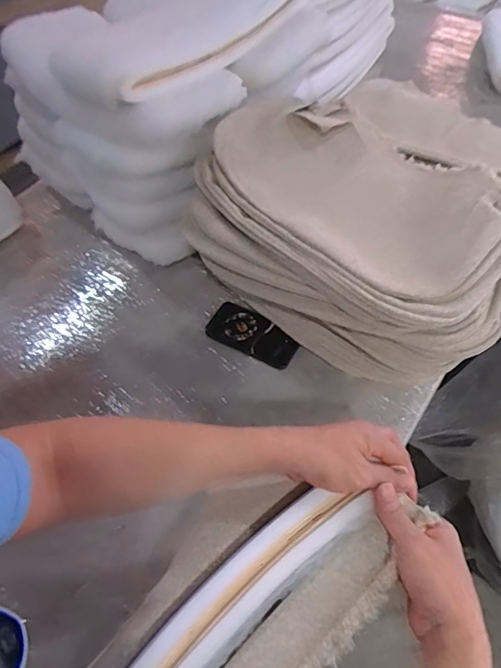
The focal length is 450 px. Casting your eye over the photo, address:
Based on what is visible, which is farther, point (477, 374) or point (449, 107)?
point (477, 374)

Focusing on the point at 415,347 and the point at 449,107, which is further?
the point at 449,107

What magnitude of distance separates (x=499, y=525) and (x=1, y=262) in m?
1.246

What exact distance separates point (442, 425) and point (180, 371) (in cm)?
72.1

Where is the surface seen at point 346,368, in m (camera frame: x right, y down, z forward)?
(0.154, 0.056, 0.720)

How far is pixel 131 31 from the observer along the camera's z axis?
2.370 feet

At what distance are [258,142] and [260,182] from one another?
88 mm

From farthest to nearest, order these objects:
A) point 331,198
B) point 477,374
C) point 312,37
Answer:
1. point 477,374
2. point 312,37
3. point 331,198

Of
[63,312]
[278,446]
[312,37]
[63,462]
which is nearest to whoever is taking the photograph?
[63,462]

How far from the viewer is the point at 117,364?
0.792 meters

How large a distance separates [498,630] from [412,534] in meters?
1.087

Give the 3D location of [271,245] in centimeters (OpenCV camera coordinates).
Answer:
(2.9, -12.4, 63.5)

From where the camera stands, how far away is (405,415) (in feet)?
2.370

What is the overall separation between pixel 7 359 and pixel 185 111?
0.521m

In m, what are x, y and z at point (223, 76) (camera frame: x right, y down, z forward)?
(-0.042, -0.403, 0.708)

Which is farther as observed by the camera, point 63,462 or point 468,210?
point 468,210

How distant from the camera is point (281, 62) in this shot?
2.486ft

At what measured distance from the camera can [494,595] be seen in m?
1.219

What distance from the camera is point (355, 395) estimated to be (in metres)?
0.733

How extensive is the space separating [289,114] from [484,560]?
1.221 m

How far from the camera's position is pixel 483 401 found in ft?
3.591

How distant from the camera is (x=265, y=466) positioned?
0.437 meters

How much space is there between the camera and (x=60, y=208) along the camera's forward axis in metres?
1.032
